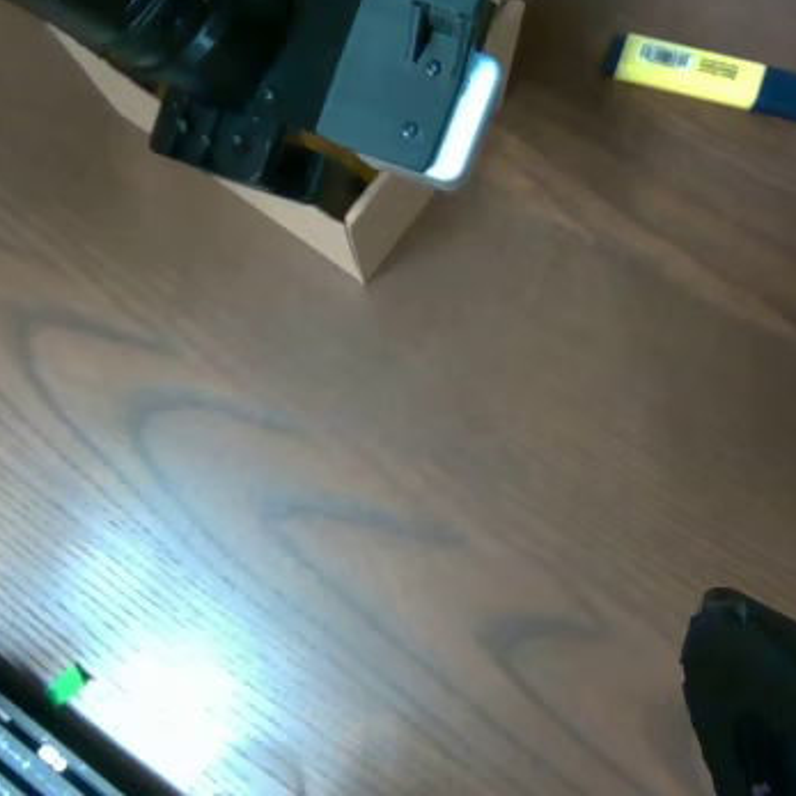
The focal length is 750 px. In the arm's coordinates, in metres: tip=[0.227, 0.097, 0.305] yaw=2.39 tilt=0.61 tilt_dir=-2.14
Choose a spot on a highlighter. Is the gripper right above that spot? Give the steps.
Highlighter: pixel (652, 63)
Spot straight below the gripper: (393, 544)
Offset right in the picture ≈ 0.148 m
Offset up in the picture ≈ 0.262 m
Picture right, in the arm's axes = (cos(yaw), sin(yaw)) = (cos(2.39), sin(2.39)) = (-0.731, 0.683)
Picture up, in the arm's axes = (-sin(yaw), cos(yaw)) = (-0.683, -0.731)
Move = offset right * picture right + offset up * picture up = 0.148 * (-0.731, 0.683) + 0.262 * (-0.683, -0.731) = (-0.287, -0.090) m
Target = tip + move = (0.227, 0.097) + (-0.287, -0.090) = (-0.060, 0.007) m
Length of the move = sqrt((-0.287)^2 + (-0.090)^2) = 0.301 m
Lined up (within 0.02 m)? 0.301 >= 0.02, so no
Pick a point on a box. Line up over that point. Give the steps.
Box: pixel (356, 237)
Spot straight below the gripper: (393, 544)
Offset right in the picture ≈ -0.013 m
Offset up in the picture ≈ 0.146 m
Picture right, in the arm's axes = (cos(yaw), sin(yaw)) = (cos(2.39), sin(2.39)) = (-0.731, 0.683)
Picture up, in the arm's axes = (-sin(yaw), cos(yaw)) = (-0.683, -0.731)
Move = offset right * picture right + offset up * picture up = -0.013 * (-0.731, 0.683) + 0.146 * (-0.683, -0.731) = (-0.090, -0.116) m
Target = tip + move = (0.227, 0.097) + (-0.090, -0.116) = (0.137, -0.019) m
Length of the move = sqrt((-0.090)^2 + (-0.116)^2) = 0.147 m
Already lined up (within 0.02 m)? 0.147 >= 0.02, so no
